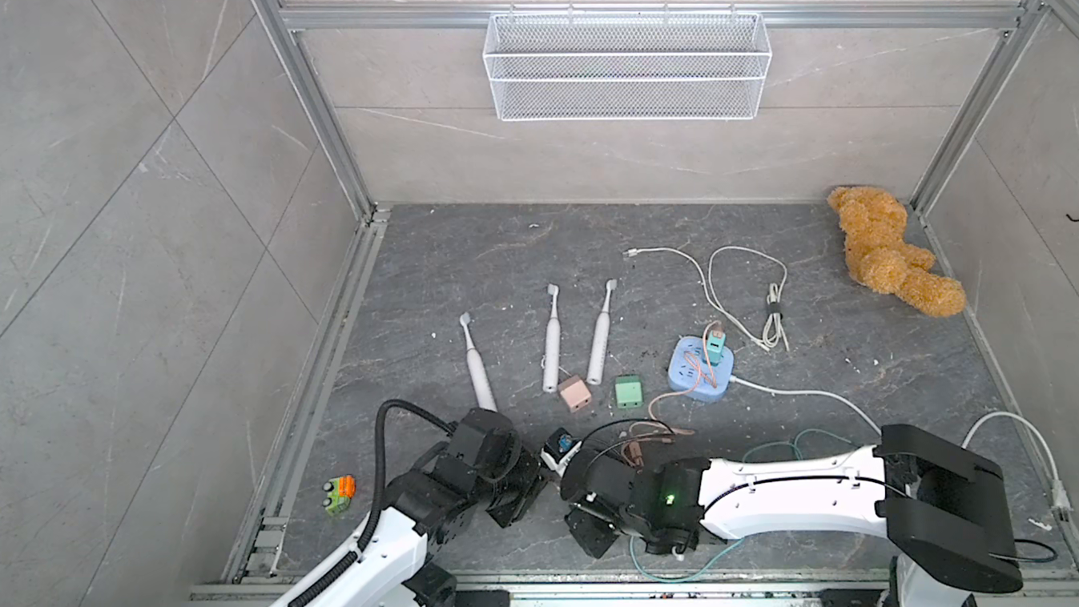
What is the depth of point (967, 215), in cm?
113.5
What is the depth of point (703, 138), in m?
1.130
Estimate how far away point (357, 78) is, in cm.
103.8
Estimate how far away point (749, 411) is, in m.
0.944
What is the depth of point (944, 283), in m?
0.991
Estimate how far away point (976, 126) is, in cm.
109.0
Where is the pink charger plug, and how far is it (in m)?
(576, 395), 0.938 m
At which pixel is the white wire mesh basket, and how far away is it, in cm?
(538, 57), 87.4 cm
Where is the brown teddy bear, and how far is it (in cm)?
(874, 223), 108.4 cm
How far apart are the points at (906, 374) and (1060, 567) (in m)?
0.318
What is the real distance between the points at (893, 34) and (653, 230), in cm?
54.7
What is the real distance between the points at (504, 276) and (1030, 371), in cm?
93.2
